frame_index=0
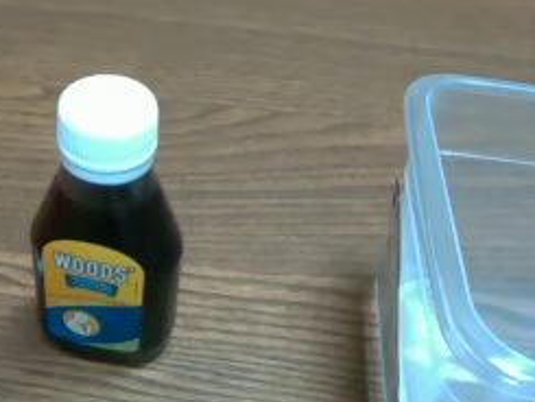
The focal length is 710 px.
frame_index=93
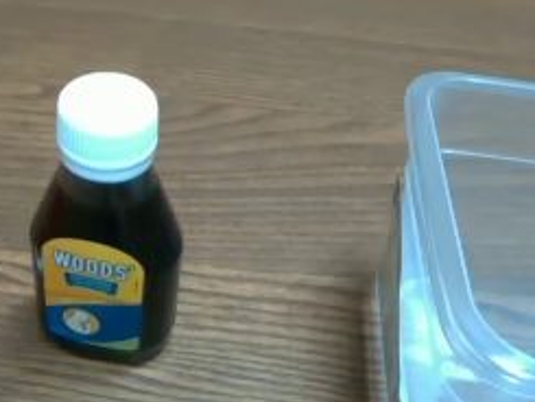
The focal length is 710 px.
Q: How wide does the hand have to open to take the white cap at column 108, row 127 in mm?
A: 28 mm
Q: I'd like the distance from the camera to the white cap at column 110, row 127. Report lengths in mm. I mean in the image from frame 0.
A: 203 mm
